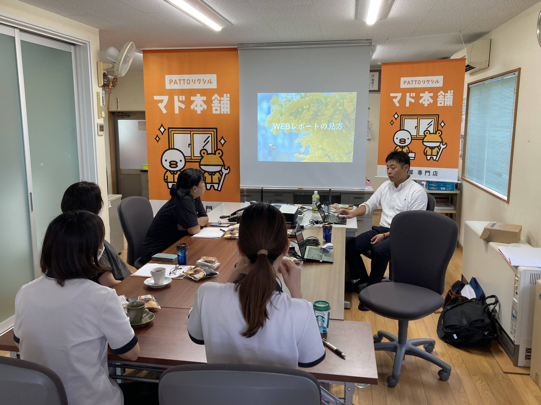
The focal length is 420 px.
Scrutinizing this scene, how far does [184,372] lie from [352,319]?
8.88ft

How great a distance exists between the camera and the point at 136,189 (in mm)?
8077

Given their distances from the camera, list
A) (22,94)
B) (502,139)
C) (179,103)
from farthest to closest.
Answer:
(179,103) > (502,139) > (22,94)

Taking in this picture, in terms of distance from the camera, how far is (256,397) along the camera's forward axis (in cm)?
103

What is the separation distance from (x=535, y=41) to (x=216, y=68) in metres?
3.32

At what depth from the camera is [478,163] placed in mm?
5246

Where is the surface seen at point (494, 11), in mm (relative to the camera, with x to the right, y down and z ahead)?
(1992, -1699, 3715)

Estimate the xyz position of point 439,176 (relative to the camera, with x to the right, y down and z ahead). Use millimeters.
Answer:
(2016, -307, 4989)

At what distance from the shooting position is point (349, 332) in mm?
1777

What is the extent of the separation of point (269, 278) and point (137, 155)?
7.17m

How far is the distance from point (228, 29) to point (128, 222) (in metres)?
2.31

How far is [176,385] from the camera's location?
1046mm

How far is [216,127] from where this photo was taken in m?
5.26

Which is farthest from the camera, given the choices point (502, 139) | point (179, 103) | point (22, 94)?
point (179, 103)

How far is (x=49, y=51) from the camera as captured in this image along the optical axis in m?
3.83

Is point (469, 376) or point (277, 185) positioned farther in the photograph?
point (277, 185)

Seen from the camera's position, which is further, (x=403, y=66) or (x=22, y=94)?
(x=403, y=66)

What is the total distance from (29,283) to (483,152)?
16.7 feet

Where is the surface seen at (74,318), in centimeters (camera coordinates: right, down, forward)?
(-65, 39, 138)

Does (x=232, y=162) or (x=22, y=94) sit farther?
(x=232, y=162)

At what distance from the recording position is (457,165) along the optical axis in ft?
16.0

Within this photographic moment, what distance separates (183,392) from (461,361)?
2.51 metres

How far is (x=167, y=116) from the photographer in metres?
5.29
